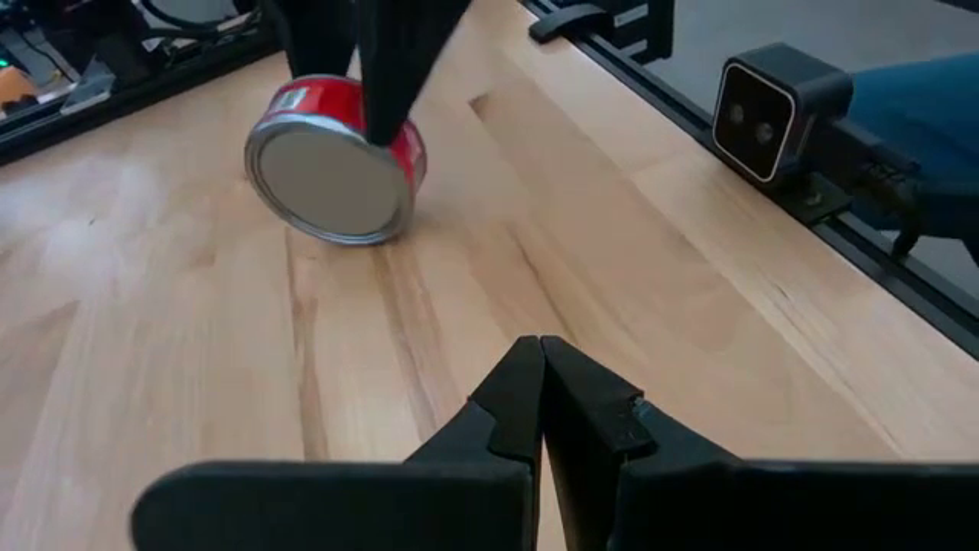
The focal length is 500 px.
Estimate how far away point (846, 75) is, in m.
0.192
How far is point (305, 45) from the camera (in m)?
0.253
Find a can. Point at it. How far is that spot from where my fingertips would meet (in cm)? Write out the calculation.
Where the fingertips would meet: at (539, 367), depth ≈ 11.0 cm
Can: at (334, 182), depth ≈ 24.0 cm
Ahead = object depth - fingertip depth = 24.0 - 11.0 = 13.0 cm
Right of the fingertips ≈ -8.7 cm
Down from the fingertips ≈ -6.7 cm
Total distance = √(ahead² + right² + down²) = √(13.0² + (-8.7)² + (-6.7)²) = 17.0 cm
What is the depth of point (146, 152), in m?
0.435
